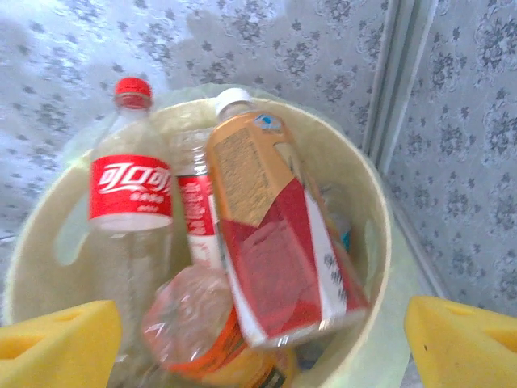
To list the cap seen at (234, 94) ahead of the dark red label seen at (130, 183) when naming things across the image from one edge to the other, which edge, left or right, do you begin at? right
Taking horizontal pixel position as a number rising toward the right, does the cap seen at (234, 94) score lower than the dark red label seen at (130, 183)? no
